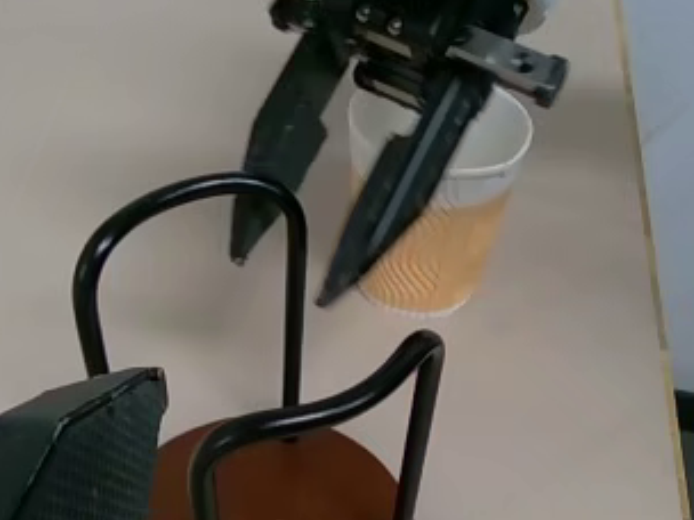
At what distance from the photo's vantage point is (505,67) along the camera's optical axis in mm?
264

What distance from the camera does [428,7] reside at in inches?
10.62

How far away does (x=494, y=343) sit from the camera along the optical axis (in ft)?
1.19

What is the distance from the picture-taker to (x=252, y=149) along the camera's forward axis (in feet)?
0.99

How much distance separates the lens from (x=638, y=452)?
1.063 ft

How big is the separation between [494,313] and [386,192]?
0.13 m

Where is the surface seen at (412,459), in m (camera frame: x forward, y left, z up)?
(0.248, -0.018, -0.056)

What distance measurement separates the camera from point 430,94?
0.895ft

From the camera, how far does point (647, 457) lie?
322 mm

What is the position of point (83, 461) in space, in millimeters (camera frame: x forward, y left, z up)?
(79, 23, -18)

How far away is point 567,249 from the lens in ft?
1.33

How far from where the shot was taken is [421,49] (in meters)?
0.27

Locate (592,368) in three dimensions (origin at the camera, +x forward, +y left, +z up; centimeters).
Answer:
(35.4, -9.8, -4.3)
